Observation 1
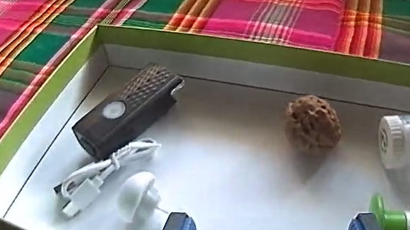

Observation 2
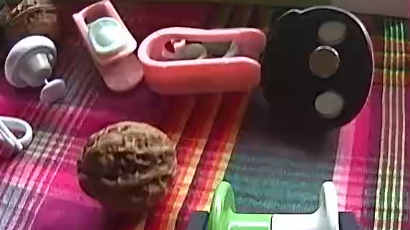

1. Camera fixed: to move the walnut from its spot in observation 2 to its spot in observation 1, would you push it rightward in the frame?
Yes.
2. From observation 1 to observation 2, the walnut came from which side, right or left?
Right.
